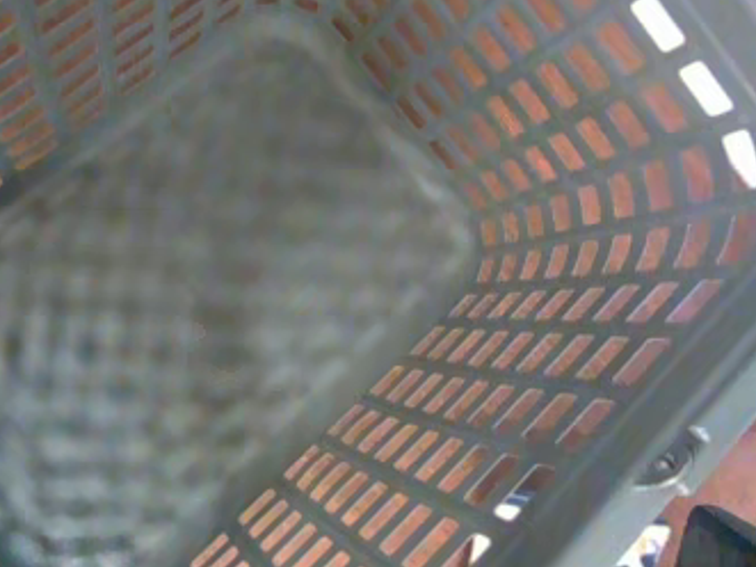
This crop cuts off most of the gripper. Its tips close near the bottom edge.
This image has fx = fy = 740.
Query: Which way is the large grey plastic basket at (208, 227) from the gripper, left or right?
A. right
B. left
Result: B. left
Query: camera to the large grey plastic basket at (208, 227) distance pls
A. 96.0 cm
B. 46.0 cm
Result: B. 46.0 cm
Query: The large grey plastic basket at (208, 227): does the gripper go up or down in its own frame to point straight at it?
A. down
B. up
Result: A. down
